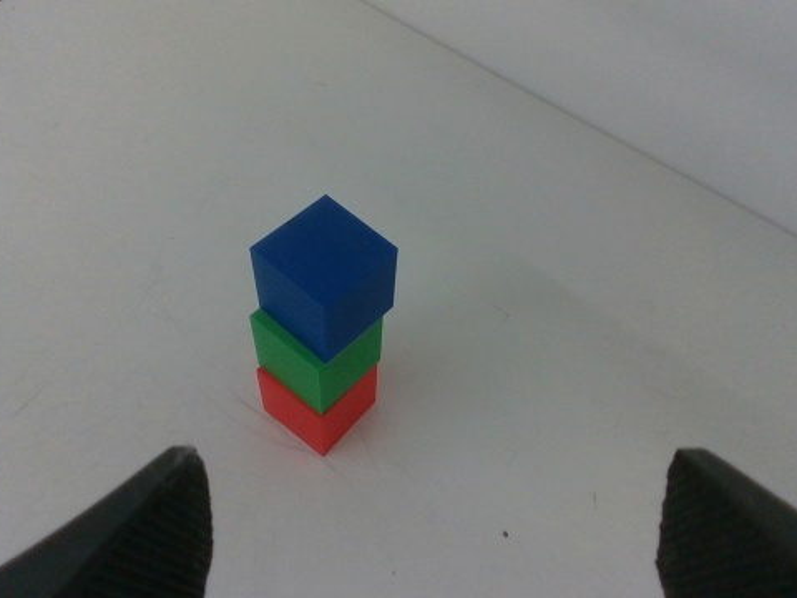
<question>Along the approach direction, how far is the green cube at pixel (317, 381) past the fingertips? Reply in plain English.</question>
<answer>Approx. 24cm.</answer>
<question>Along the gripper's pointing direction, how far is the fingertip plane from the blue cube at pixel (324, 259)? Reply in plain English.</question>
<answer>Something like 23cm.</answer>
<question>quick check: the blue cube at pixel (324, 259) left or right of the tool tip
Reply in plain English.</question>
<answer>Left, I think.</answer>
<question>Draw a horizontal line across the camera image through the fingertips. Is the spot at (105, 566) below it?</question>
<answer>Yes.</answer>
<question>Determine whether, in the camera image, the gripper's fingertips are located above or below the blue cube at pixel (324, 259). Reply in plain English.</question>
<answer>In the camera image, the gripper's fingertips are below the blue cube at pixel (324, 259).</answer>
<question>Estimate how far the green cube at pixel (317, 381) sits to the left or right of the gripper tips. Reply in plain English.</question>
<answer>Around 5cm to the left.</answer>
